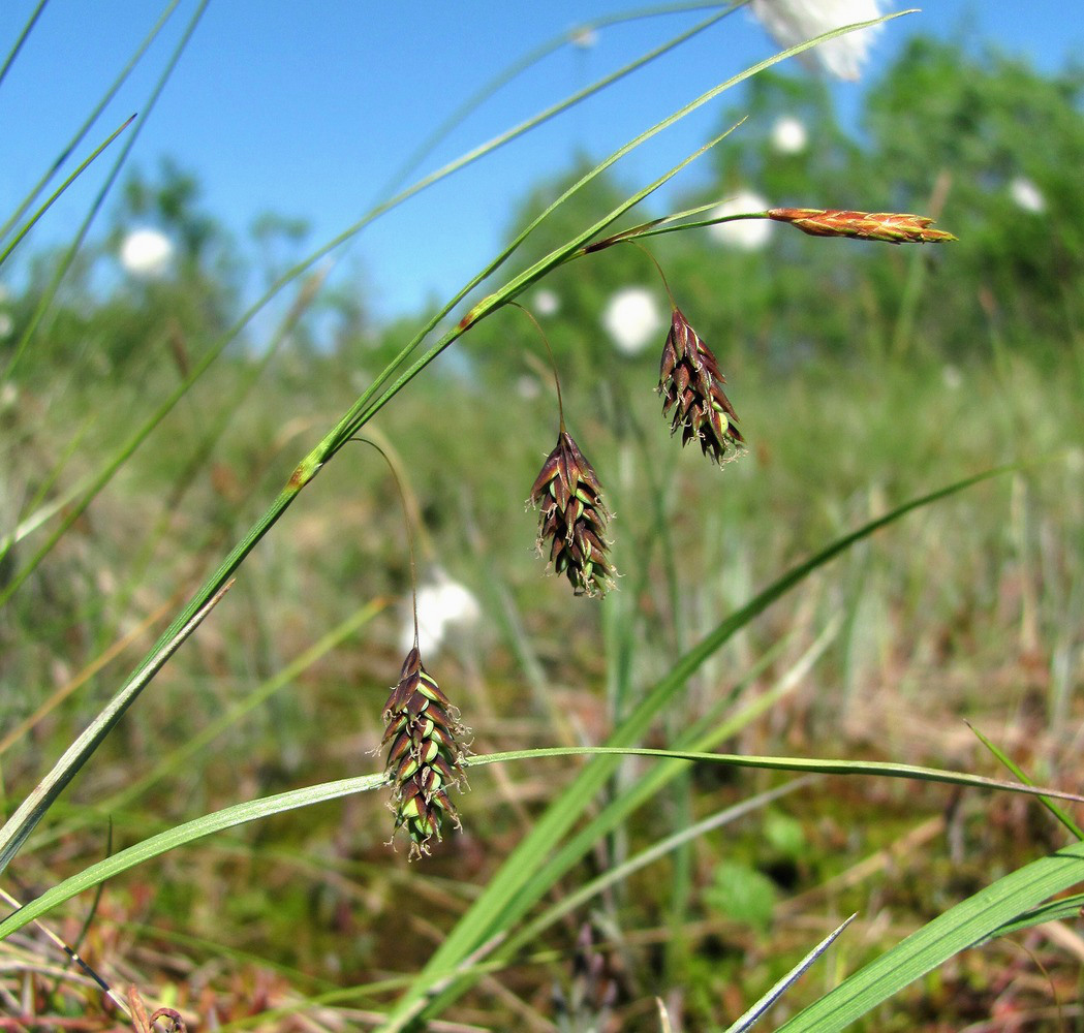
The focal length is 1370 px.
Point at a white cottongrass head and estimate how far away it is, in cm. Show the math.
Location: (438, 613)
Endpoints: (403, 651), (463, 585)
Apparent size = √((463 - 403)² + (651 - 585)²) = 89 px
Real size ≈ 2.8 cm
Depth = focal length × real size / apparent size = 1370 × 2.8 / 89 = 43.1 cm
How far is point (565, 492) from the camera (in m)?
0.167
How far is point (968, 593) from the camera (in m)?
0.495
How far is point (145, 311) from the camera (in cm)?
59.4
